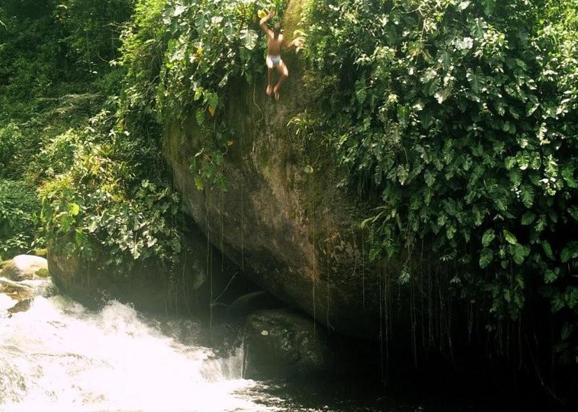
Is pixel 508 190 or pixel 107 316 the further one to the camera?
pixel 107 316

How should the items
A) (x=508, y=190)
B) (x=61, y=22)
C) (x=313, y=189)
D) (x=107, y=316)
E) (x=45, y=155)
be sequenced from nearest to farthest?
(x=508, y=190) < (x=313, y=189) < (x=107, y=316) < (x=45, y=155) < (x=61, y=22)

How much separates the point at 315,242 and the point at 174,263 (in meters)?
3.16

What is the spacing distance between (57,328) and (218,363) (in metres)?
2.60

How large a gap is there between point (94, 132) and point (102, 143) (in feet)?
1.69

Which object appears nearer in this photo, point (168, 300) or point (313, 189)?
point (313, 189)

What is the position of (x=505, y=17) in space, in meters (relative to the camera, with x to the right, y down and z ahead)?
(2.55, -2.22, 7.46)

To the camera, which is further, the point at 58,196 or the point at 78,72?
the point at 78,72

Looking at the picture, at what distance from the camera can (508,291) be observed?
6609 mm

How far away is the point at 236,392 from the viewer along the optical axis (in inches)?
323

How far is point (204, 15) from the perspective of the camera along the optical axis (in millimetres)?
8647

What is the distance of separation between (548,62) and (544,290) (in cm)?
259

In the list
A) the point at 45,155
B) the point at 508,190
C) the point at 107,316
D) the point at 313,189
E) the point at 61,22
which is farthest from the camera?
the point at 61,22

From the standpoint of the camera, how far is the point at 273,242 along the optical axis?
8.80 meters

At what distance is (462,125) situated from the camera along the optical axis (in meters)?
7.13

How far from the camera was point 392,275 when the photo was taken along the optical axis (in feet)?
25.1

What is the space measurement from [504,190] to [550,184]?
46 cm

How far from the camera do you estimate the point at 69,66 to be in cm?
2307

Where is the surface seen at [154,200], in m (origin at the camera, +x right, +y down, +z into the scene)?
(-2.21, -0.09, 10.55)

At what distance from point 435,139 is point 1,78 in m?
21.0

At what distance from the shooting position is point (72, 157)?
12195 mm

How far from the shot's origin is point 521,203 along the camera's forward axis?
6.78 meters

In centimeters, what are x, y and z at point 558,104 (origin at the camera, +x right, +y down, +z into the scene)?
(299, -113, 701)
